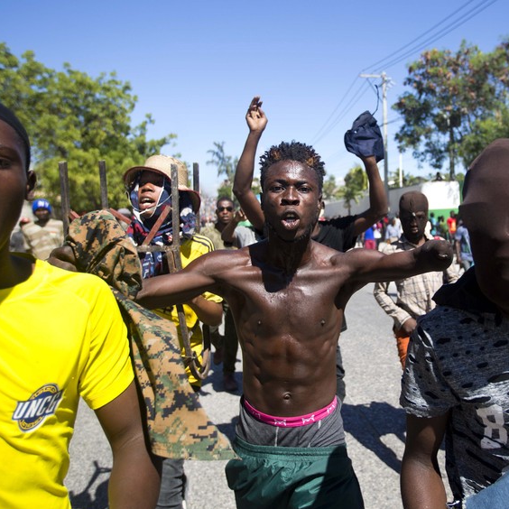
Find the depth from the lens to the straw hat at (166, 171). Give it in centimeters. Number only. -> 242.7
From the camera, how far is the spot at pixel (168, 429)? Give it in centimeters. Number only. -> 132.6
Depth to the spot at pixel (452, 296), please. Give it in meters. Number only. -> 1.353
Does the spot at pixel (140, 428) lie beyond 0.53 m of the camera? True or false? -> True
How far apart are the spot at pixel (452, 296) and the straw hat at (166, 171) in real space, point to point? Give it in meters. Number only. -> 1.385
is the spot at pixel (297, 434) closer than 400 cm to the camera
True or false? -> True
